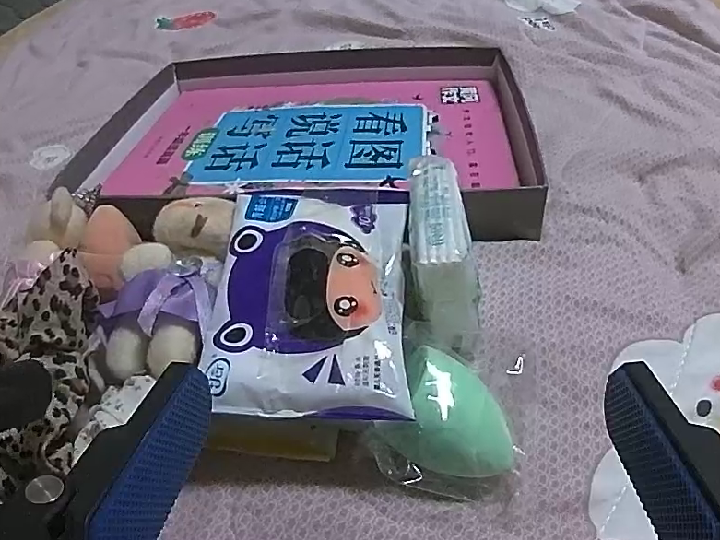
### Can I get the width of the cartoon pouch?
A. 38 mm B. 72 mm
B.

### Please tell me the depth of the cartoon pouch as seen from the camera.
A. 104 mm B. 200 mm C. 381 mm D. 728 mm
B.

